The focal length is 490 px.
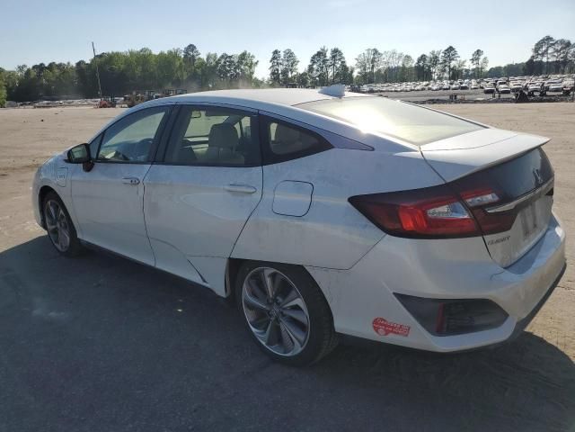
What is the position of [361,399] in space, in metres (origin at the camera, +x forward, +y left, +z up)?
(2.70, -0.41, -1.02)

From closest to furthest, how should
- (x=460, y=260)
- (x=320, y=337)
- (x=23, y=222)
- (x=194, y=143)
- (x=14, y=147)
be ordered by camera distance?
(x=460, y=260) < (x=320, y=337) < (x=194, y=143) < (x=23, y=222) < (x=14, y=147)

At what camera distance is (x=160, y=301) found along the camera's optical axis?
4.06 metres

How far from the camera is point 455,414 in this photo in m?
2.52

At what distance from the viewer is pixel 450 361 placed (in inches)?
118

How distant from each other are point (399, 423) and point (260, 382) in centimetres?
84

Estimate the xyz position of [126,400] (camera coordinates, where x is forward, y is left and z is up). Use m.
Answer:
(2.77, 0.92, -1.05)

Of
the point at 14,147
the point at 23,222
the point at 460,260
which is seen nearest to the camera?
the point at 460,260

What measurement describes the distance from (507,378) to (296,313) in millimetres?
1265

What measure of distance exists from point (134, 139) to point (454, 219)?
281 cm

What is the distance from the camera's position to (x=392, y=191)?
7.86 feet

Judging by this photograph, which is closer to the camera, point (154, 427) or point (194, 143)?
point (154, 427)

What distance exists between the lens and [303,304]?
2822 millimetres

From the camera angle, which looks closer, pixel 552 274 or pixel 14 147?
pixel 552 274

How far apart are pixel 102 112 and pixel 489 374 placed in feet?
165

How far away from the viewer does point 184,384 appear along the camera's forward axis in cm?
290

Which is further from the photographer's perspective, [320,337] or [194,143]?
[194,143]

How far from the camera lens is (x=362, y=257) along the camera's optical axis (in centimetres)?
245

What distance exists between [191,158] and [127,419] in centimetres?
175

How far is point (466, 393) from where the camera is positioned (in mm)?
2682

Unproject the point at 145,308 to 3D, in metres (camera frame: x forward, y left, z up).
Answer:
(3.94, 1.15, -0.75)

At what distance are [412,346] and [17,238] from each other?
5.30 meters

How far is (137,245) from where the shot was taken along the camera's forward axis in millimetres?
3904
